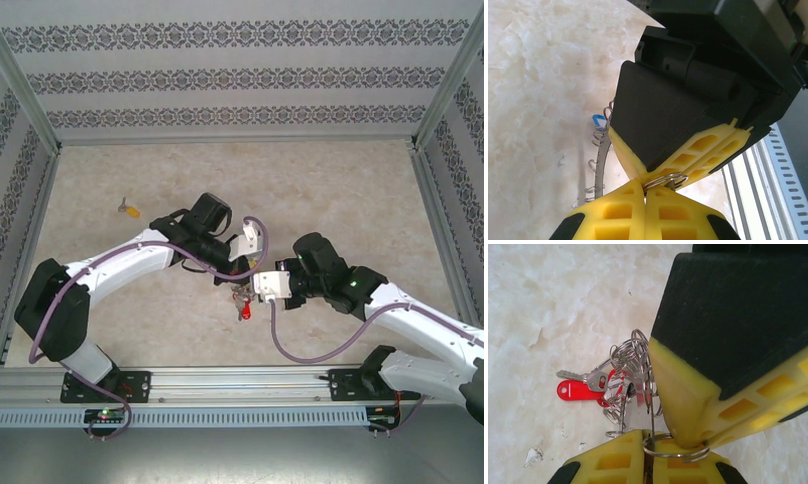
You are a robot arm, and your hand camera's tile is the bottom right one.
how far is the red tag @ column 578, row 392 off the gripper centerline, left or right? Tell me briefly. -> Maybe 7.1 centimetres to the left.
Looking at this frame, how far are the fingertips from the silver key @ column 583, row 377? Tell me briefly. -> About 13.4 centimetres straight-line.
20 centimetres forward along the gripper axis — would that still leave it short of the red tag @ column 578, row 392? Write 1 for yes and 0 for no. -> 0
